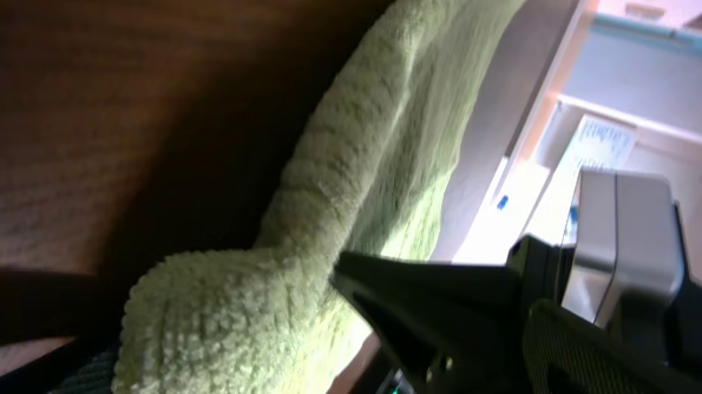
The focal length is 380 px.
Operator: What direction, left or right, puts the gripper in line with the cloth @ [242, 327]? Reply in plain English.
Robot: Left, that's it.
